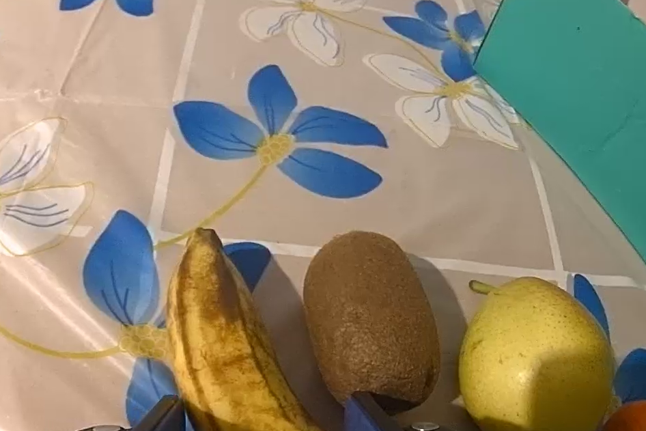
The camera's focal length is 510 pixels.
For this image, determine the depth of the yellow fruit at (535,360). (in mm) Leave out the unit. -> 153
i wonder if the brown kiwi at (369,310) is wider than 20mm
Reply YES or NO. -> YES.
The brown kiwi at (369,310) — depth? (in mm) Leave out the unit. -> 169
